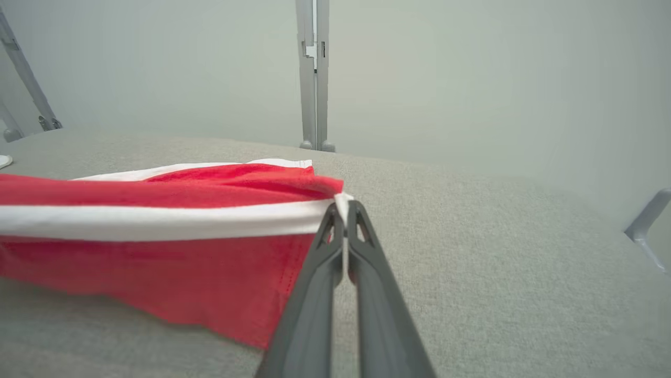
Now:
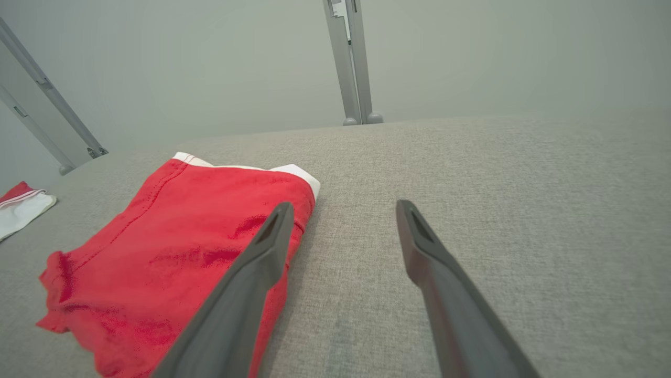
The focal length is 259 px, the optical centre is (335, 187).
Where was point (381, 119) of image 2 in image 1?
[334, 149]
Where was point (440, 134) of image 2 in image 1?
[357, 167]
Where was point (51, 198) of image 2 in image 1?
[7, 158]
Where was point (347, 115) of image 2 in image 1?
[304, 138]
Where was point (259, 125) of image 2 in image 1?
[222, 130]
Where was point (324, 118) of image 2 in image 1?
[283, 136]
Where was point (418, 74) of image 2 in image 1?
[367, 116]
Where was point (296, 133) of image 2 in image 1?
[250, 145]
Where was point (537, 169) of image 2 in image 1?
[407, 202]
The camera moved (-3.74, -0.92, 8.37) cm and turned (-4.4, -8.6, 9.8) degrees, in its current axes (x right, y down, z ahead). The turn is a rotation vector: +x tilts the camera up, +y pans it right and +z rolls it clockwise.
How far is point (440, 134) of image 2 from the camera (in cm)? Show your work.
Same point in image 1: (357, 167)
Lens distortion: small
Without the rotation = (357, 167) rotated by (4.4, 8.6, -9.8) degrees = (392, 139)
Disparity in x = 392 - 440 = -48 px
Pixels from centre = 392 - 335 = 57 px
Depth = (focal length * move right - pixels from centre * move ahead) / disparity = (259 * (-3.74) - 57 * 8.37) / (-48) = (-968.66 - 477.09) / (-48) = -1445.75 / (-48) = 30.1 cm
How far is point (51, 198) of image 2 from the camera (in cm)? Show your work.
Same point in image 1: (7, 158)
Lens distortion: too large to triangulate
Depth ≈ 36.1 cm
